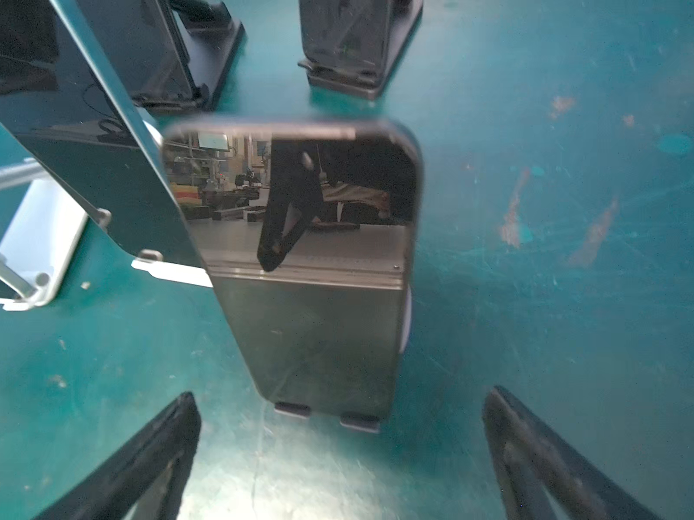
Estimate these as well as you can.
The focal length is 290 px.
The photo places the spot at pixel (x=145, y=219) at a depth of 16 centimetres.
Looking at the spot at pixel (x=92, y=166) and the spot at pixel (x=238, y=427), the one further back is the spot at pixel (x=238, y=427).
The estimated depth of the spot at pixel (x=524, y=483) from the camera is 8 centimetres.
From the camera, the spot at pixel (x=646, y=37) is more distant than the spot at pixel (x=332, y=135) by 17 centimetres.
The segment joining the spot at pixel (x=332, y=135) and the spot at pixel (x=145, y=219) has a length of 14 centimetres.
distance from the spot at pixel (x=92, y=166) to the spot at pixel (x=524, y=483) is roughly 20 centimetres
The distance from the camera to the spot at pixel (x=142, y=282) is 21 centimetres.
